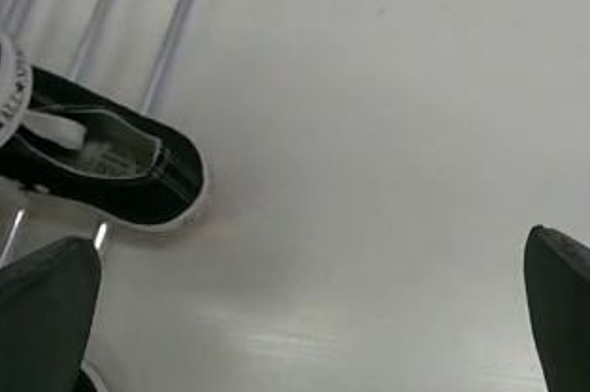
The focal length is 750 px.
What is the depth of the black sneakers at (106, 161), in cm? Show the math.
Actual size ≈ 5.9 cm
Edges: (87, 206), (130, 107)
Size in pixels = √((130 − 87)² + (206 − 107)²) = 108 px
Depth = focal length × actual size / size in pixels = 750 × 5.9 / 108 = 41.0 cm
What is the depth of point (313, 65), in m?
0.51
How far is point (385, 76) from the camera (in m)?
0.50
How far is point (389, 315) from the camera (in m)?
0.45
